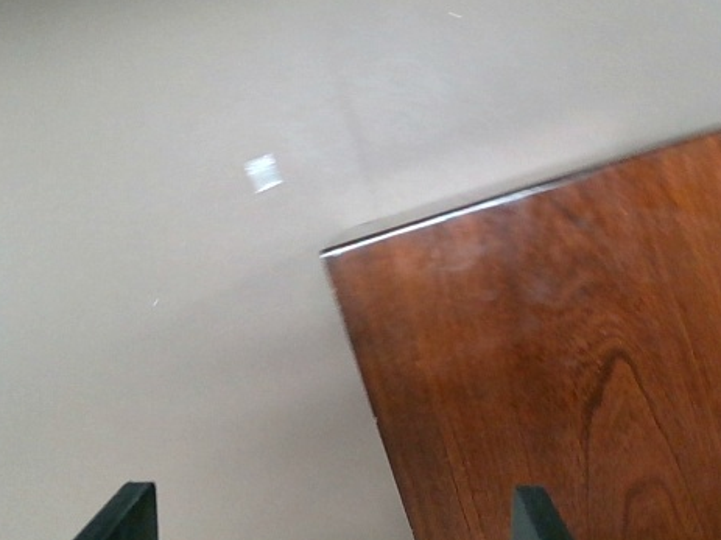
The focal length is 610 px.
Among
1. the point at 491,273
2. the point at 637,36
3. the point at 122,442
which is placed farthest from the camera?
the point at 122,442

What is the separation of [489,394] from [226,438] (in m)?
0.326

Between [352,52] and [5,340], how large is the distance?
44.1 centimetres

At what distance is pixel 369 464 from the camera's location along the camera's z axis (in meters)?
0.601

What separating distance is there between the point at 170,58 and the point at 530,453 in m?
0.459

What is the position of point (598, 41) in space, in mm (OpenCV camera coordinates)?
(217, -209, 542)

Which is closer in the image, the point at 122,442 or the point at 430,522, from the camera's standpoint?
the point at 430,522

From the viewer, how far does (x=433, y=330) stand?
37.2 cm

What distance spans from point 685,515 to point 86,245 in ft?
1.800

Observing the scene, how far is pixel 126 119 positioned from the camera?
570 millimetres

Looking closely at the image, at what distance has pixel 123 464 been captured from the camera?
61.3 cm

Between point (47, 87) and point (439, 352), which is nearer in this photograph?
point (439, 352)

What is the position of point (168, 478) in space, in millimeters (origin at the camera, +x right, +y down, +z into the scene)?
(-194, 211, 613)

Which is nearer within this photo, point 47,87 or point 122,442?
point 47,87

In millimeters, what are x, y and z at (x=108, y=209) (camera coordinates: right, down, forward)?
(-241, -58, 581)

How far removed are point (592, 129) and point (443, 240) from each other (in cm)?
27.3

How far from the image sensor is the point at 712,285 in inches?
14.24

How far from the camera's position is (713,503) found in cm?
37.9

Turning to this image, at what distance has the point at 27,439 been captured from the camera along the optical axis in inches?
24.22

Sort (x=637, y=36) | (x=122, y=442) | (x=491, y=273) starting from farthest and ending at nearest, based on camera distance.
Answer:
1. (x=122, y=442)
2. (x=637, y=36)
3. (x=491, y=273)

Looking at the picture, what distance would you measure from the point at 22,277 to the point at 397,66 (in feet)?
1.363

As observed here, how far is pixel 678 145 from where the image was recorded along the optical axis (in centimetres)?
35.3

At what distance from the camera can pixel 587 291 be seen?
0.365 m
